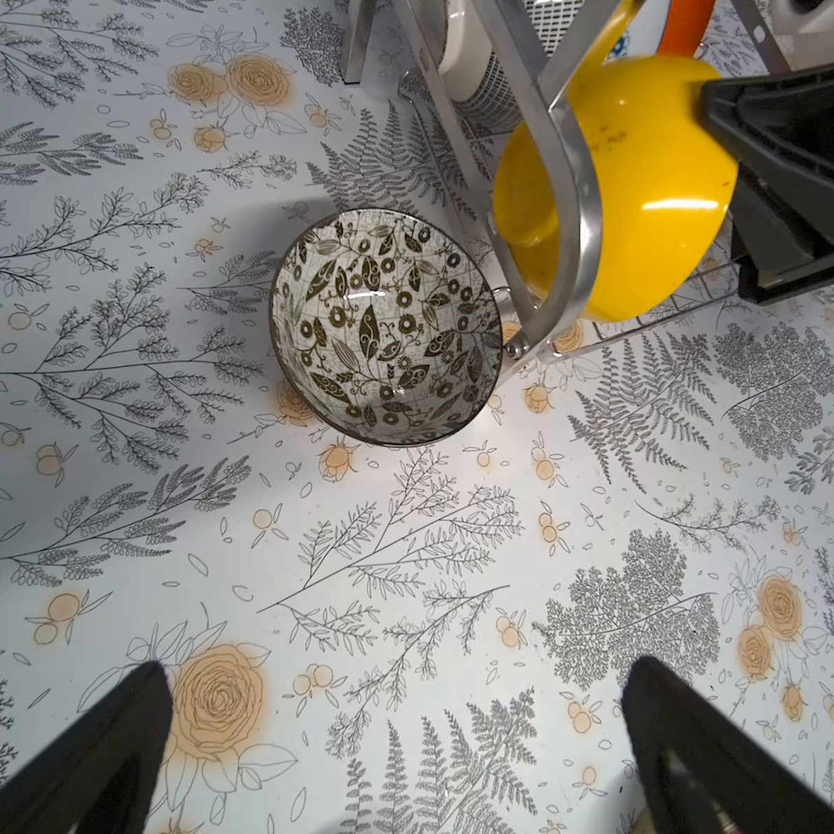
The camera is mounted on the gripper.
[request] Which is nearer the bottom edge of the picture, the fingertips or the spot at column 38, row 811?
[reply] the spot at column 38, row 811
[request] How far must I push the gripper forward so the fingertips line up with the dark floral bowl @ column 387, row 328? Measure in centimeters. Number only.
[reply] 20.8
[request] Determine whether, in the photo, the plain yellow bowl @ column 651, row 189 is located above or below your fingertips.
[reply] above
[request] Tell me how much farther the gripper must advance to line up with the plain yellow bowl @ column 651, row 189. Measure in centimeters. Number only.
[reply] 13.0
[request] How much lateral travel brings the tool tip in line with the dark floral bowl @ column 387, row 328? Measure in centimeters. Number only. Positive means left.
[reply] 0.3
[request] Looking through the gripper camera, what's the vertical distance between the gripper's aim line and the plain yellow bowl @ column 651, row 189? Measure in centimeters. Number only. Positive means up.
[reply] 7.9
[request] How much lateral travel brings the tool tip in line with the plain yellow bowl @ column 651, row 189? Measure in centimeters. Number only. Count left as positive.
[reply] -9.7
